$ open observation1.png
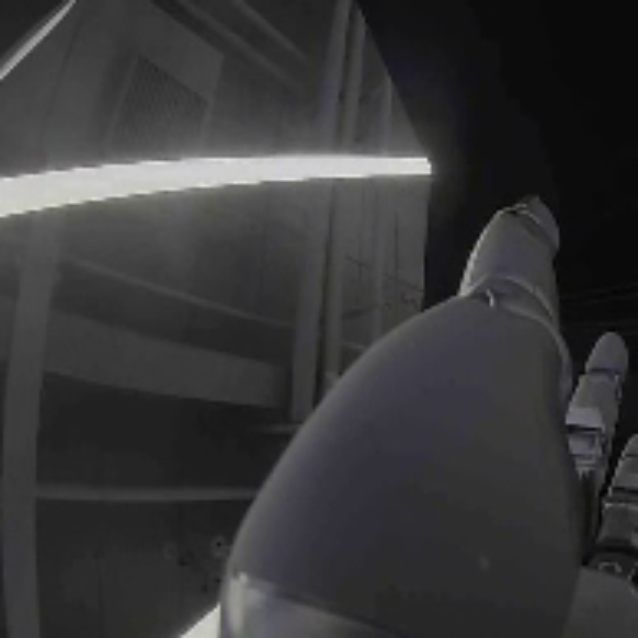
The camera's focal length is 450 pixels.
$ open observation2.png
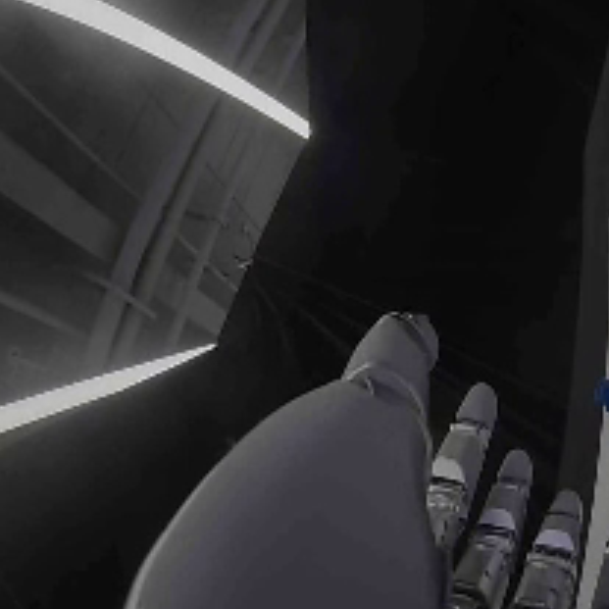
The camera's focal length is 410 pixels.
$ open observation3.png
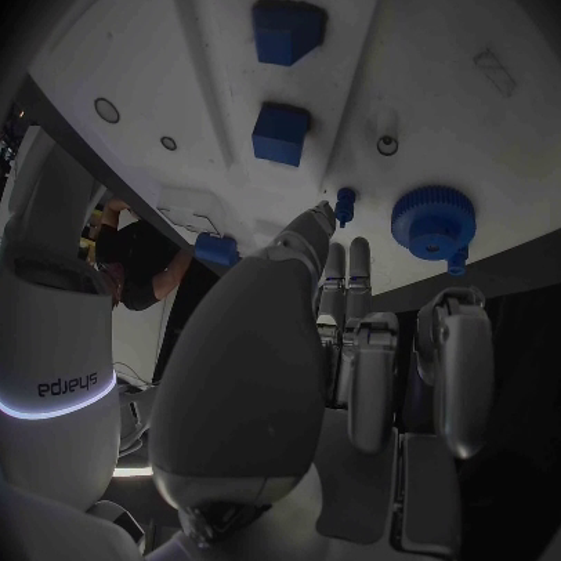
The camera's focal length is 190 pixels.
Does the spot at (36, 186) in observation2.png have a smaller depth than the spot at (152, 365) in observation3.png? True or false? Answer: False
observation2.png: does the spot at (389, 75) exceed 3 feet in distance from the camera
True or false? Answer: True
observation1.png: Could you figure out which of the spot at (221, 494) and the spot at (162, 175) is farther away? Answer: The spot at (221, 494)
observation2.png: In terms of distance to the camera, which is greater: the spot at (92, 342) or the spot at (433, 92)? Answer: The spot at (92, 342)
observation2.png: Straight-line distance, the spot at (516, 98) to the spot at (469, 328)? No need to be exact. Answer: 2 feet
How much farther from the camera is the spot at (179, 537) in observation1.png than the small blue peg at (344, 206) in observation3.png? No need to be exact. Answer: 7 feet
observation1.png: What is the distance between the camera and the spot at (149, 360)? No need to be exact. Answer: 7 feet
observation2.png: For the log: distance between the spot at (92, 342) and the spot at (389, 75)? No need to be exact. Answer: 6 feet
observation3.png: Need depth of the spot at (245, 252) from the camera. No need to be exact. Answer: 1 foot
